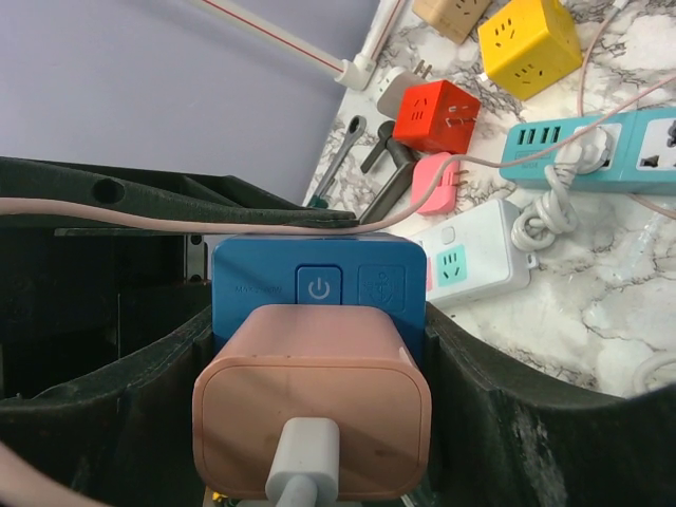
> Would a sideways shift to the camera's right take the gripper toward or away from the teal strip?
toward
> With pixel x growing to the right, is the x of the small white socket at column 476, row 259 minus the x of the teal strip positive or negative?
negative
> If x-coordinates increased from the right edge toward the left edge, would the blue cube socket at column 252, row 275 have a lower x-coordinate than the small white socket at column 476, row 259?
no
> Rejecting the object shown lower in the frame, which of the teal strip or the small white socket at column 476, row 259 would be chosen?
the teal strip
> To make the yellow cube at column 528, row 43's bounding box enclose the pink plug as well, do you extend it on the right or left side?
left
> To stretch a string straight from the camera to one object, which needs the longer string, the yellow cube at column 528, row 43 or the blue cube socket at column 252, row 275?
the yellow cube
